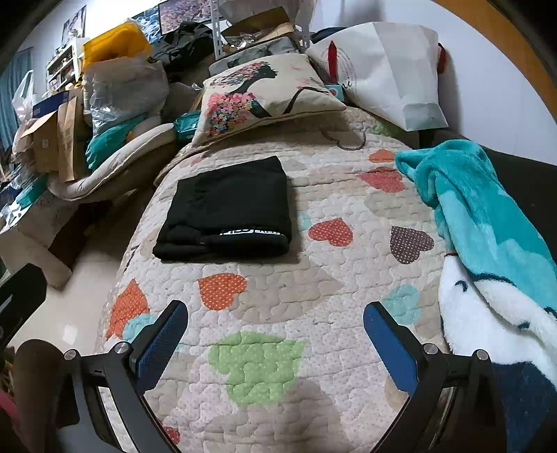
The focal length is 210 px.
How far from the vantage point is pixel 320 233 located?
0.30 metres

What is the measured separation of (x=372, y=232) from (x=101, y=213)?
136.2cm

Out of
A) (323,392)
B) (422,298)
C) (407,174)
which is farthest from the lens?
(407,174)

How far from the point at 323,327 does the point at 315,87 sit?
0.50 metres

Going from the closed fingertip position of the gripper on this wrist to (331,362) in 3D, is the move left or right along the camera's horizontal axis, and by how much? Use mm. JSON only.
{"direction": "right", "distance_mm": 53}

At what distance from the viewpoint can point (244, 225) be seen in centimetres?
26.2

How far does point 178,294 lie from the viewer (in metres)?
0.24

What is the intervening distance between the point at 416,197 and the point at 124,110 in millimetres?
871

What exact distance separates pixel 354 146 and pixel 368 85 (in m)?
0.21

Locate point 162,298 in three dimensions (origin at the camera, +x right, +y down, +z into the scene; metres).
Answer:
(-0.144, 0.075, 0.238)

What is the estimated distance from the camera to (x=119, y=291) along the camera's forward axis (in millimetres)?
260

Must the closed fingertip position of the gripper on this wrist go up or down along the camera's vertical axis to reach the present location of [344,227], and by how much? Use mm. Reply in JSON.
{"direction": "up", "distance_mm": 55}

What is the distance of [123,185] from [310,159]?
543 mm

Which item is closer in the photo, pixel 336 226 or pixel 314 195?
pixel 336 226

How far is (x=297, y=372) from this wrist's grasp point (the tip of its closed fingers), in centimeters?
9.8

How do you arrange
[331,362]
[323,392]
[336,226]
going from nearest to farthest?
1. [323,392]
2. [331,362]
3. [336,226]

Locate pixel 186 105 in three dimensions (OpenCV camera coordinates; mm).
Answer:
(-361, -550, 695)

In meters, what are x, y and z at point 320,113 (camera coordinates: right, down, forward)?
(0.105, -0.293, 0.425)

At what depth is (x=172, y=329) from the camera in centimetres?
8.7

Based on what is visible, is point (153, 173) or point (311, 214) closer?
point (311, 214)

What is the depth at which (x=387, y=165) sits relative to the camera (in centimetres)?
37.9

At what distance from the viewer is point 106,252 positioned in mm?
807

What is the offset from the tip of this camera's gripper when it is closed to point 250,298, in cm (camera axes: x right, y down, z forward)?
(-2.9, 3.0, 10.8)

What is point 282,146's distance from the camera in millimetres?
473

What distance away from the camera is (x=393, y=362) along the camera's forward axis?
0.07 meters

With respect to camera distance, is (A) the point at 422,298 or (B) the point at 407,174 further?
(B) the point at 407,174
